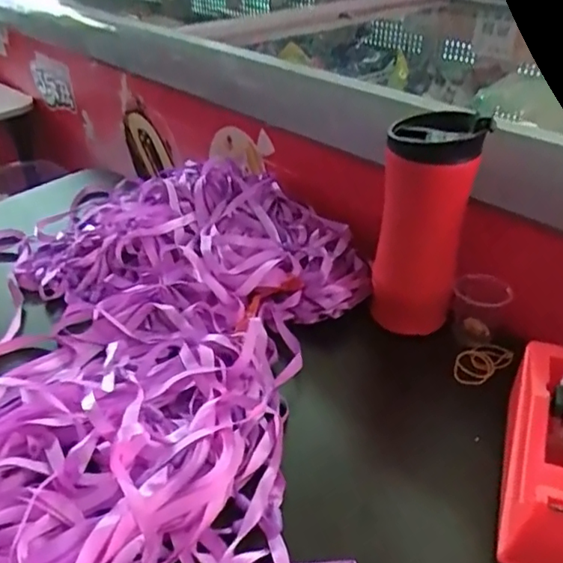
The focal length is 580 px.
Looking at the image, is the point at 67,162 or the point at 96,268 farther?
the point at 67,162

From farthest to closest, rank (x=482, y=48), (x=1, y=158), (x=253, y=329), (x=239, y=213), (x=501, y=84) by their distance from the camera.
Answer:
1. (x=482, y=48)
2. (x=1, y=158)
3. (x=501, y=84)
4. (x=239, y=213)
5. (x=253, y=329)

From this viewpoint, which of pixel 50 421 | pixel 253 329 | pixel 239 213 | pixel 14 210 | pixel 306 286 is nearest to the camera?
pixel 50 421

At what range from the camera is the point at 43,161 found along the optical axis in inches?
52.31

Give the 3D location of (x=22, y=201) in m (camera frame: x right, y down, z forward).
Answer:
(-0.357, -0.110, 0.792)

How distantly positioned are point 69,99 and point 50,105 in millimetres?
79

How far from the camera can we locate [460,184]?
17.89 inches

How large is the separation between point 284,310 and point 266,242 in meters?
0.08

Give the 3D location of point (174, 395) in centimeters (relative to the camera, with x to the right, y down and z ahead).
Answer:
(-8.3, 8.8, 44.6)

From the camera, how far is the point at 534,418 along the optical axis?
1.237 ft

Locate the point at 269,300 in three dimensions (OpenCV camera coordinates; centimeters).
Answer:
(-1.1, 1.8, 53.5)

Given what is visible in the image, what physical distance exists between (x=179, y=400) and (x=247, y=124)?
1.750 feet

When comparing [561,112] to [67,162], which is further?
[67,162]

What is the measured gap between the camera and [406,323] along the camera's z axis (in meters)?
0.54

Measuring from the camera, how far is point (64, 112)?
1283 millimetres

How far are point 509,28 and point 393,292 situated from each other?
94.08 inches

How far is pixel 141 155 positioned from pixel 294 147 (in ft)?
1.50

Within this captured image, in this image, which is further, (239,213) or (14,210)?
(14,210)

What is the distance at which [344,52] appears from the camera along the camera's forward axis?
1.59 m

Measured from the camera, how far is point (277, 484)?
1.296 feet

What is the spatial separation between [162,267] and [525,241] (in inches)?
13.45

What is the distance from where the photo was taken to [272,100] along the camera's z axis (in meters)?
0.96

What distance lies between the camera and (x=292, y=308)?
542 millimetres
